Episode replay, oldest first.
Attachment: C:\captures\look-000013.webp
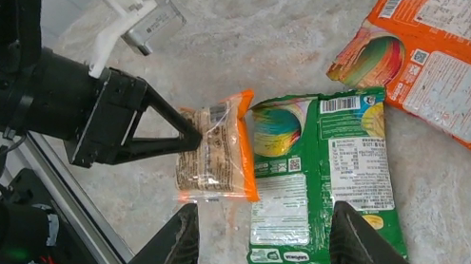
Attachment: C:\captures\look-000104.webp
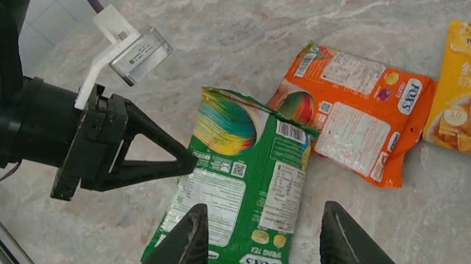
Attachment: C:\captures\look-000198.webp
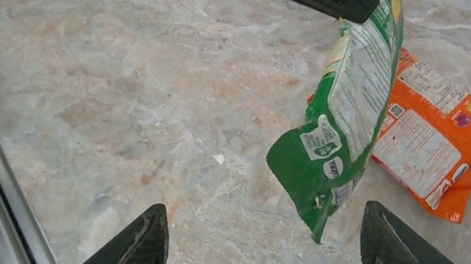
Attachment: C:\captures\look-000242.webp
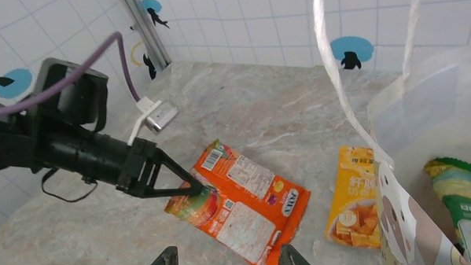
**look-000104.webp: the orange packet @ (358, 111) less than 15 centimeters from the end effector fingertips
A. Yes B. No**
B. No

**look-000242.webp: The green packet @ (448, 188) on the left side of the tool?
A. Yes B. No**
B. No

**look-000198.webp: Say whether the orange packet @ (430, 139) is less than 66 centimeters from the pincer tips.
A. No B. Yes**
B. Yes

